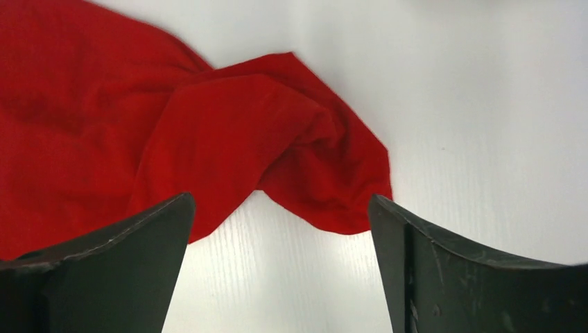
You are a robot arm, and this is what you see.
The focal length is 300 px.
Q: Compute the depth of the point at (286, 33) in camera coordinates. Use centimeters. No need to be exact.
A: Roughly 26 cm.
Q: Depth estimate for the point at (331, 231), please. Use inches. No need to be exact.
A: Its depth is about 10 in.
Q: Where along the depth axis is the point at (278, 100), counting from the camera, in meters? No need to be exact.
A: About 0.24 m from the camera.
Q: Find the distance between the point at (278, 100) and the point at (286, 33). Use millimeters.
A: ~67 mm
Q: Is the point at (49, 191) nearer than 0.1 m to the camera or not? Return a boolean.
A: False
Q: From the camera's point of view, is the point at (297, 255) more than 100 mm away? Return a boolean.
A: True
